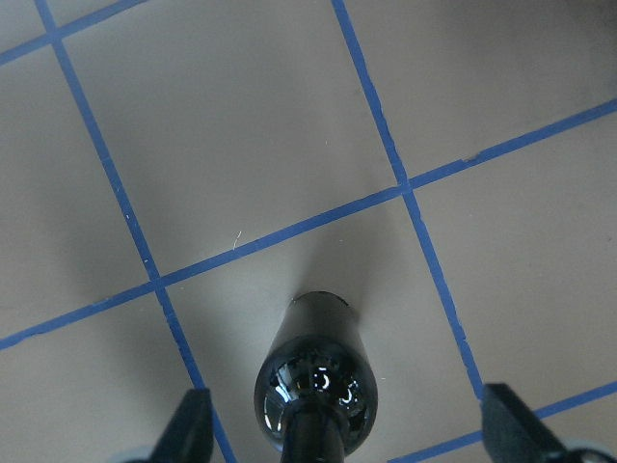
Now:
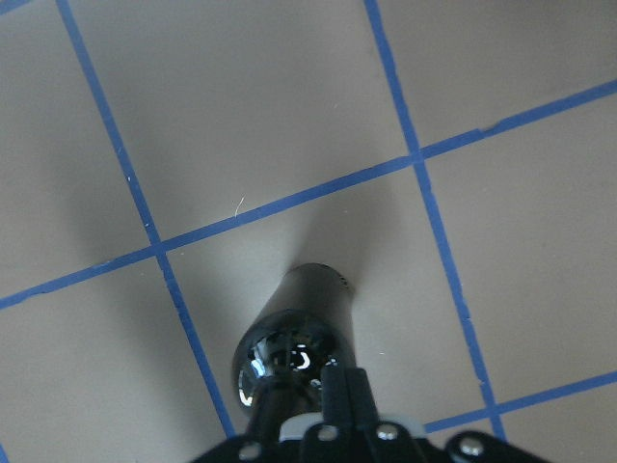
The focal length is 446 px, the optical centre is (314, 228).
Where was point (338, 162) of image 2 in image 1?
[333, 194]
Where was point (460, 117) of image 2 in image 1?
[444, 148]
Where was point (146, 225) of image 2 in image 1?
[145, 261]
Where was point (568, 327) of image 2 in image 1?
[558, 343]
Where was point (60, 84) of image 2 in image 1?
[60, 127]
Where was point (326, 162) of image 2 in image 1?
[321, 194]
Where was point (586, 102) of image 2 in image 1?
[558, 132]
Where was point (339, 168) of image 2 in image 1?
[334, 199]
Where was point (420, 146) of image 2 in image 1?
[408, 177]
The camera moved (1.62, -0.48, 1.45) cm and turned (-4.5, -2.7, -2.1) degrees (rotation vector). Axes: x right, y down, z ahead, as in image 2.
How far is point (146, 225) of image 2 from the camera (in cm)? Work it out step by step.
Match in image 1: (145, 261)
Lens distortion: small
Corrected for the turn = (145, 261) rotated by (4.5, 2.7, 2.1) degrees = (169, 220)
Parallax in x = 169 - 146 = 23 px
Pixels from centre = 169 - 314 = -145 px
Depth = (focal length × move right - pixels from centre × move ahead) / parallax = (446 × 1.62 - (-145) × 1.45) / 23 = (722.52 - (-210.25)) / 23 = 932.77 / 23 = 40.6 cm
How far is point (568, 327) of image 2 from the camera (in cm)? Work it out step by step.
Match in image 1: (558, 343)
Lens distortion: small
Corrected for the turn = (558, 343) rotated by (4.5, 2.7, 2.1) degrees = (577, 318)
Parallax in x = 577 - 568 = 9 px, too small to triangulate
Estimated depth ≈ 38.5 cm
